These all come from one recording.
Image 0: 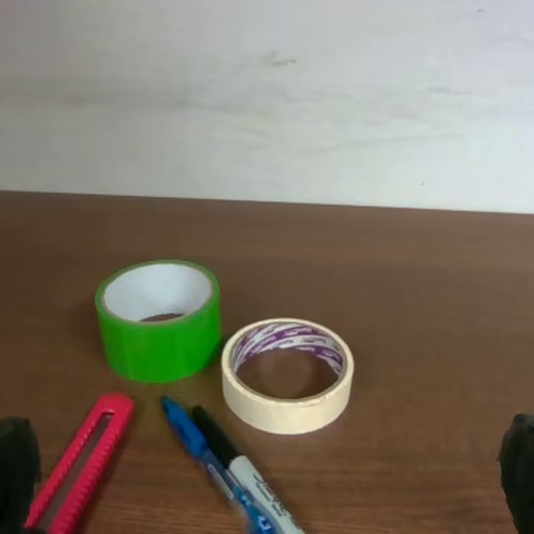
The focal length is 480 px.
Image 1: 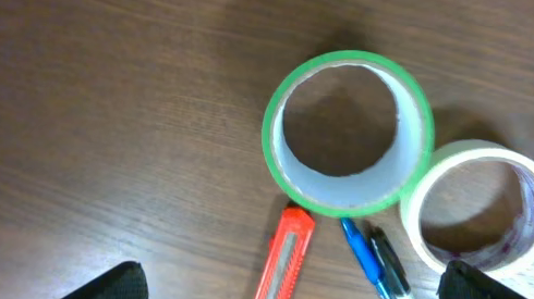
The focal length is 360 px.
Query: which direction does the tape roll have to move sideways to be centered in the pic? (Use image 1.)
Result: left
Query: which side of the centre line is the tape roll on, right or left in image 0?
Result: left
